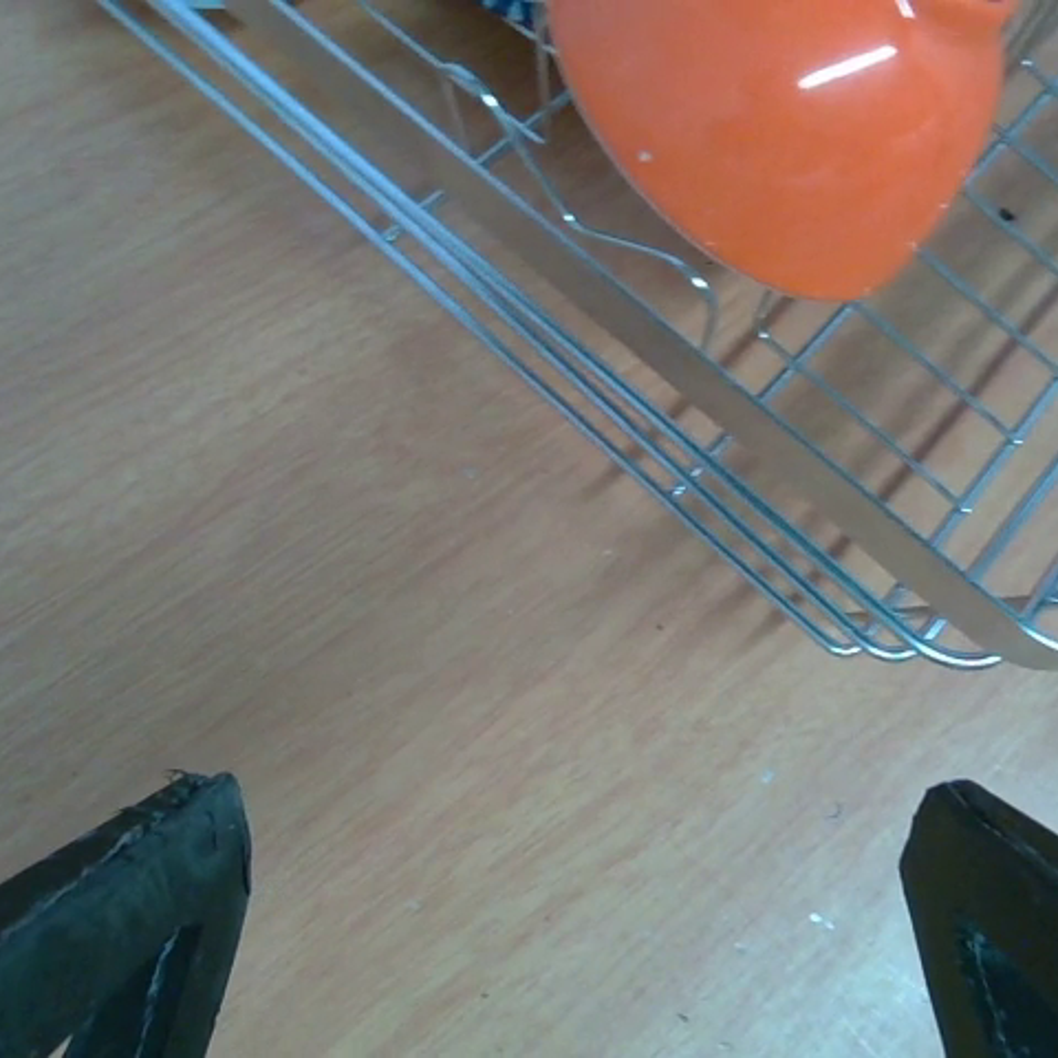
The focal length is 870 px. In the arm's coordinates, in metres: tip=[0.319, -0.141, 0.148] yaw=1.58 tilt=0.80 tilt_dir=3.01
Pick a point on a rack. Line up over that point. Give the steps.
Rack: at (913, 461)
Spot straight below the gripper: (505, 826)
Offset right in the image: about 0.123 m
Offset up in the image: about 0.109 m
Image right, in the arm's axes = (cos(yaw), sin(yaw)) = (cos(1.58), sin(1.58)) = (-0.009, 1.000)
Image up, in the arm's axes = (-sin(yaw), cos(yaw)) = (-1.000, -0.009)
Move = offset right * image right + offset up * image up = 0.123 * (-0.009, 1.000) + 0.109 * (-1.000, -0.009) = (-0.110, 0.122) m
Target = tip + move = (0.319, -0.141) + (-0.110, 0.122) = (0.209, -0.019) m
Length of the move = sqrt((-0.110)^2 + 0.122^2) = 0.164 m
Lined up to begin with (within 0.02 m)? 0.164 >= 0.02, so no
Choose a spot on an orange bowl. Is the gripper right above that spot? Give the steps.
Orange bowl: at (801, 133)
Spot straight below the gripper: (505, 826)
Offset right in the image: about 0.048 m
Offset up in the image: about 0.132 m
Image right, in the arm's axes = (cos(yaw), sin(yaw)) = (cos(1.58), sin(1.58)) = (-0.009, 1.000)
Image up, in the arm's axes = (-sin(yaw), cos(yaw)) = (-1.000, -0.009)
Move = offset right * image right + offset up * image up = 0.048 * (-0.009, 1.000) + 0.132 * (-1.000, -0.009) = (-0.132, 0.047) m
Target = tip + move = (0.319, -0.141) + (-0.132, 0.047) = (0.187, -0.094) m
Length of the move = sqrt((-0.132)^2 + 0.047^2) = 0.140 m
Lined up (within 0.02 m)? 0.140 >= 0.02, so no
